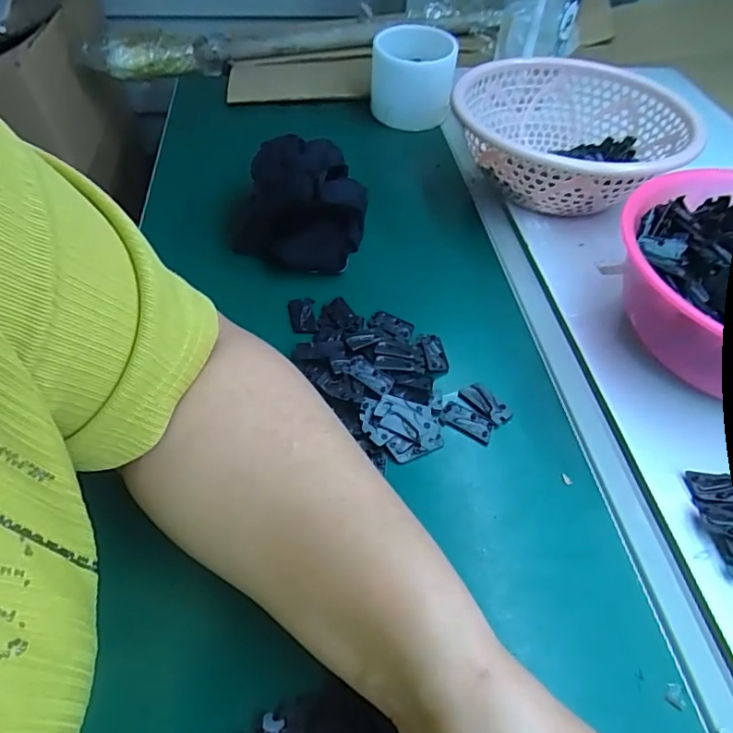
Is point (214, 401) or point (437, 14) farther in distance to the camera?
point (437, 14)

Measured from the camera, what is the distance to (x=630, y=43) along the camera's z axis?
2.213ft

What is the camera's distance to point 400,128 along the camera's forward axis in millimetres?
573

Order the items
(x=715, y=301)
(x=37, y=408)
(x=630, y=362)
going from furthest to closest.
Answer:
(x=630, y=362) > (x=715, y=301) > (x=37, y=408)

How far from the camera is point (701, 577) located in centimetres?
27.2

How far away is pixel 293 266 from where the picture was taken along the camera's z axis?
41.0 centimetres

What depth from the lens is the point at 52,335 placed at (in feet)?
0.599

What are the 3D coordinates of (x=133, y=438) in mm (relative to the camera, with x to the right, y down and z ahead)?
(-100, 31, 229)

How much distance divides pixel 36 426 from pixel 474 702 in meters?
0.170

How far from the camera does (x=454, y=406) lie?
340 millimetres

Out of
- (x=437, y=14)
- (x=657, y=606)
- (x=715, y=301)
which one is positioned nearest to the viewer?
(x=657, y=606)

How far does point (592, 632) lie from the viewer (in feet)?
0.848

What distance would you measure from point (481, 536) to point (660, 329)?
0.169 metres

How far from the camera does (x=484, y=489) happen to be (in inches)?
12.13

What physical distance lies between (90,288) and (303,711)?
19.9 centimetres

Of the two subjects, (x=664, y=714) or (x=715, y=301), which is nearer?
(x=664, y=714)

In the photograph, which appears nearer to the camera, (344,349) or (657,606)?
(657,606)

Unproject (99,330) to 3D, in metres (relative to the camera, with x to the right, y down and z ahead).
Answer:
(-0.101, -0.013, 0.201)

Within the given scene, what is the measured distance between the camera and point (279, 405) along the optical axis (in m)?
0.243

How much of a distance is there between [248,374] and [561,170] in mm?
283

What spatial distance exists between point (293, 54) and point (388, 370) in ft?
1.713

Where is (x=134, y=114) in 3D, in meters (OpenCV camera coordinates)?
(-0.389, -0.423, 0.894)

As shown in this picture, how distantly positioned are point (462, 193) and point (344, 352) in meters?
0.239
